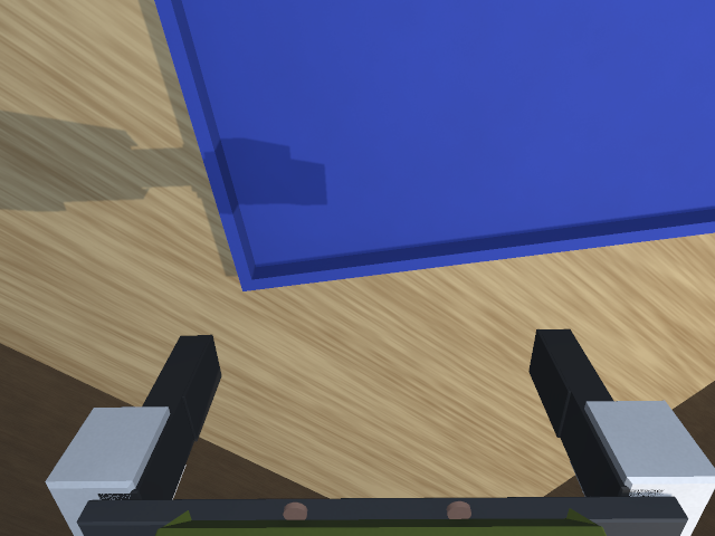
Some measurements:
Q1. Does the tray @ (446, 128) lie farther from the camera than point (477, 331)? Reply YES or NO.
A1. NO

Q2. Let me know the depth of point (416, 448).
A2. Looks like 36.3 centimetres.

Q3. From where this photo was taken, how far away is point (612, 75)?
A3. 23.2 centimetres or so.

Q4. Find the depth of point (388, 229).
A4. It's 27.1 centimetres away.

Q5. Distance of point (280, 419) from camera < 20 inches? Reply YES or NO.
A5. YES

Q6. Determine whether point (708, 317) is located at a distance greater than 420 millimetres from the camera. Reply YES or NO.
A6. NO

